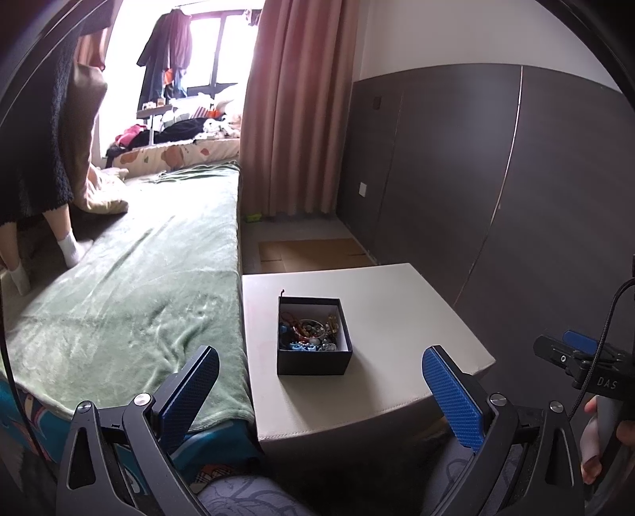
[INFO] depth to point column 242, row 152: 1509 mm.
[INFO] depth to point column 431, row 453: 563 mm.
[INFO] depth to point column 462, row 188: 789 mm.
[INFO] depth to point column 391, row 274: 598 mm.
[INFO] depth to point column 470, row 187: 749 mm.
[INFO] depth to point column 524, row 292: 567 mm.
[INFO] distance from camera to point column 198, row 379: 85 mm.
